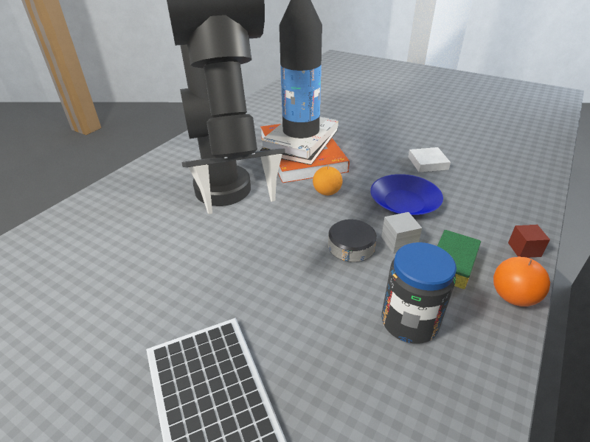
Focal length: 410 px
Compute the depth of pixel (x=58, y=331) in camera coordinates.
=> 0.609 metres.
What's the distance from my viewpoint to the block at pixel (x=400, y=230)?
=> 0.704 metres.
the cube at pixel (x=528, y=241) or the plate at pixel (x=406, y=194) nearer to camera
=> The cube.
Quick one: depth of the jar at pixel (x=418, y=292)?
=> 0.517 metres.
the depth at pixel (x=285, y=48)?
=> 0.832 metres.
